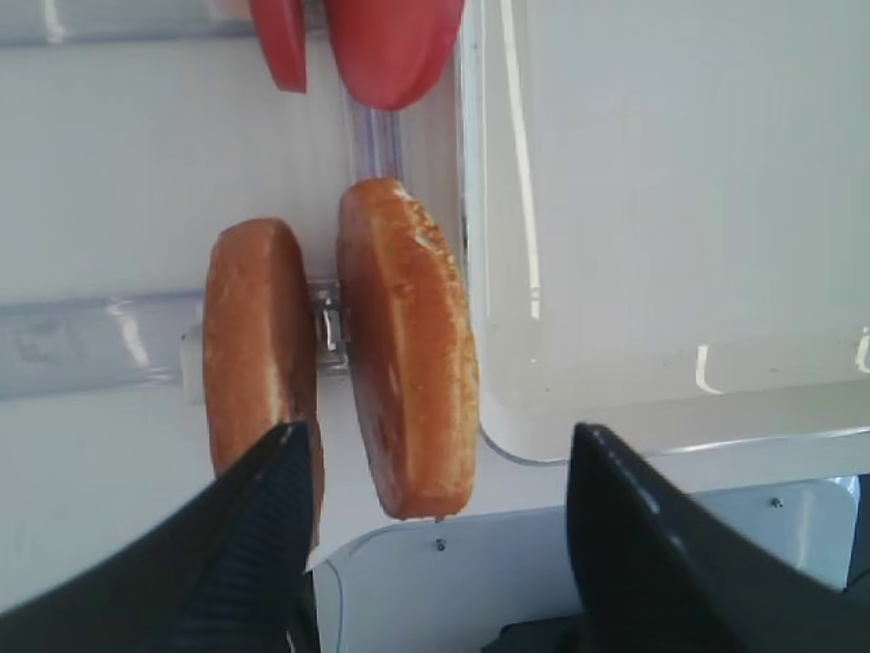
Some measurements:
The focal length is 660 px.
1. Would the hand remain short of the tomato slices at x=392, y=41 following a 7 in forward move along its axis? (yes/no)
no
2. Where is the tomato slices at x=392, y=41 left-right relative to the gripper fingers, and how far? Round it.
left: 1 cm
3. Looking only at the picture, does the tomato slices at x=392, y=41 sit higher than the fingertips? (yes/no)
yes
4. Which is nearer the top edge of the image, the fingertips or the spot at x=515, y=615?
the fingertips
